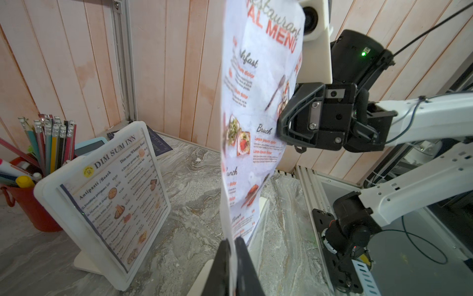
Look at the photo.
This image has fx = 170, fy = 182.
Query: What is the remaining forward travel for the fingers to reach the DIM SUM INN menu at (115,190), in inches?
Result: 5.1 in more.
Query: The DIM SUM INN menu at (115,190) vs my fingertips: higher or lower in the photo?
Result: The DIM SUM INN menu at (115,190) is higher in the photo.
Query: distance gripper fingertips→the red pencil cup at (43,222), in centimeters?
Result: Distance is 39.9 cm.
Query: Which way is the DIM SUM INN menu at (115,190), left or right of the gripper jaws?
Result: Left, judging by the image.
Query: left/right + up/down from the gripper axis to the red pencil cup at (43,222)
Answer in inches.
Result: To line the gripper up with the red pencil cup at (43,222) in its own frame, it should move 13.3 in to the left and 6.0 in down.
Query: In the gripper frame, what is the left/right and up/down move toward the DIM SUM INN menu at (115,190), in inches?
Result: The gripper should go 6.7 in to the left and 2.7 in down.
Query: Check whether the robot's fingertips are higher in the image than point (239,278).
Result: Yes.
